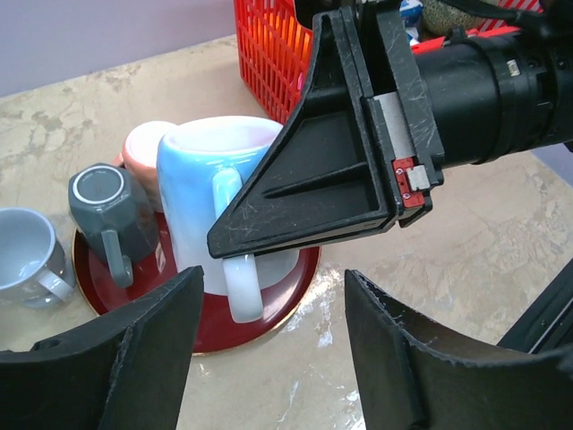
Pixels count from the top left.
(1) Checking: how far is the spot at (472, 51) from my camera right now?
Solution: 150 millimetres
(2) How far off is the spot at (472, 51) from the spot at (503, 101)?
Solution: 27 millimetres
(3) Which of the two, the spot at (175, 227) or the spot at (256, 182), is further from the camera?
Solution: The spot at (175, 227)
